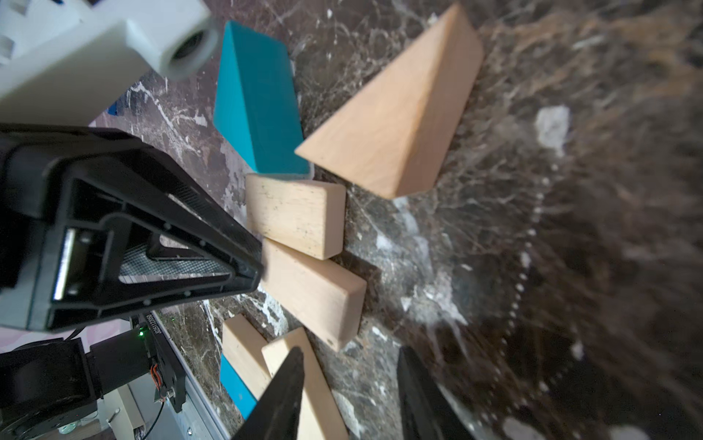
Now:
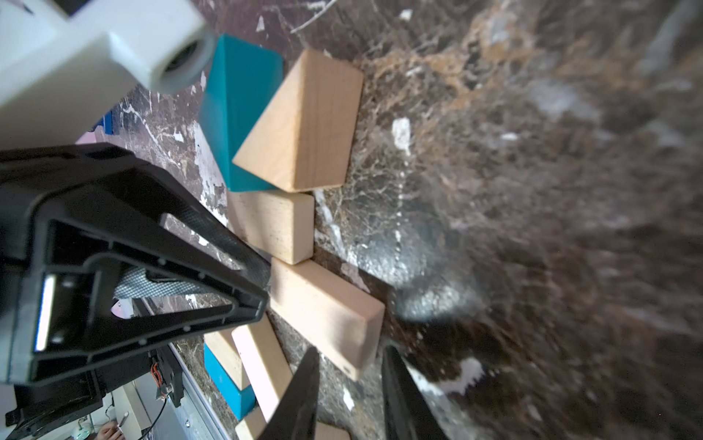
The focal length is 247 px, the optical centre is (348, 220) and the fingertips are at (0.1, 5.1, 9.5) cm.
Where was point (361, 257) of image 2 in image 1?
[459, 281]
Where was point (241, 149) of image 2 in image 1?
[311, 138]
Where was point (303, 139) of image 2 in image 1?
[421, 131]
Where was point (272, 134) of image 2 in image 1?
[372, 122]
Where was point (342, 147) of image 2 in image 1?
[444, 141]
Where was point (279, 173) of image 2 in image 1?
[376, 174]
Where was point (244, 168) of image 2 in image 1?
[312, 160]
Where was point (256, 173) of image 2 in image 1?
[331, 168]
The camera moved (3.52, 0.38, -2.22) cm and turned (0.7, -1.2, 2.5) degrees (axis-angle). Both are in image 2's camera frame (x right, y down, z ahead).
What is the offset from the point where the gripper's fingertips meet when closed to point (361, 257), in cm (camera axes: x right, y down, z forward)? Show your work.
Same point in image 1: (459, 281)
Lens distortion: small
Without the rotation = (459, 281) rotated by (-0.7, 1.2, -2.5) degrees = (468, 280)
Parallax in x = 468 - 361 = 107 px
Pixels from centre = 468 - 348 = 120 px
Depth = (focal length · move right - pixels from centre · move ahead) / parallax = (247 · 3.52 - 120 · (-2.22)) / 107 = (869.44 - (-266.4)) / 107 = 1135.84 / 107 = 10.6 cm
Right of the camera = (x - centre x) · depth / focal length = (361 - 348) · 10.6 / 247 = 0.6 cm
Down from the camera = (y - centre y) · depth / focal length = (257 - 220) · 10.6 / 247 = 1.6 cm
From the fingertips = (right, down, depth) - fingertips = (0.6, 1.6, 10.6) - (0.1, 5.1, 9.5) = (0.5, -3.5, 1.1) cm
Would closing now pinch that exact spot? no
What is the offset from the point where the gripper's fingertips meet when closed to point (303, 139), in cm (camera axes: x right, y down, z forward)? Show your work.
Same point in image 1: (421, 131)
Lens distortion: small
Without the rotation = (421, 131) rotated by (-0.7, 1.2, -2.5) degrees = (422, 131)
Parallax in x = 422 - 303 = 119 px
Pixels from centre = 422 - 348 = 74 px
Depth = (focal length · move right - pixels from centre · move ahead) / parallax = (247 · 3.52 - 74 · (-2.22)) / 119 = (869.44 - (-164.28)) / 119 = 1033.72 / 119 = 8.7 cm
Right of the camera = (x - centre x) · depth / focal length = (303 - 348) · 8.7 / 247 = -1.6 cm
Down from the camera = (y - centre y) · depth / focal length = (139 - 220) · 8.7 / 247 = -2.9 cm
From the fingertips = (right, down, depth) - fingertips = (-1.6, -2.9, 8.7) - (0.1, 5.1, 9.5) = (-1.7, -8.0, -0.8) cm
Would closing now pinch that exact spot? no
